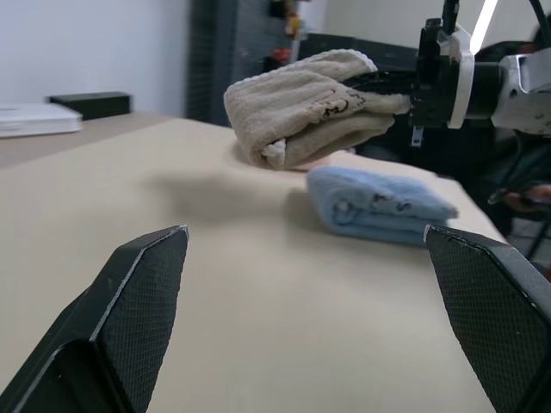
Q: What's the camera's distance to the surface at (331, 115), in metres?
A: Roughly 0.33 metres.
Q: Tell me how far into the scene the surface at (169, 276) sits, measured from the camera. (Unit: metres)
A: Roughly 0.09 metres.
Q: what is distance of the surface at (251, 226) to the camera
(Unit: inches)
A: Roughly 13 inches.
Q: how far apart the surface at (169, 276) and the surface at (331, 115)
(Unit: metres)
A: Roughly 0.28 metres.
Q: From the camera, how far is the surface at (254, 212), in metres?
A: Roughly 0.36 metres.
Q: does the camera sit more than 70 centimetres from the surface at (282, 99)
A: No.
